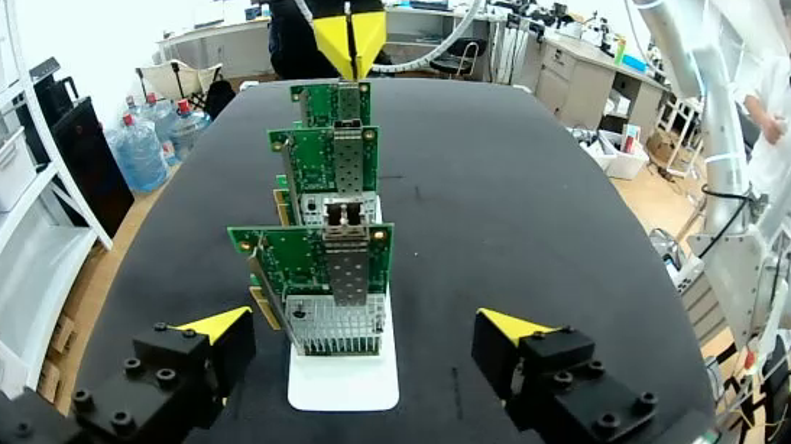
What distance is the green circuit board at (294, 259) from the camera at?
4.9 inches
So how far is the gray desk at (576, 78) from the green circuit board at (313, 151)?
79.3 inches
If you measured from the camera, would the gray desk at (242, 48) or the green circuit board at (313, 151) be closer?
The green circuit board
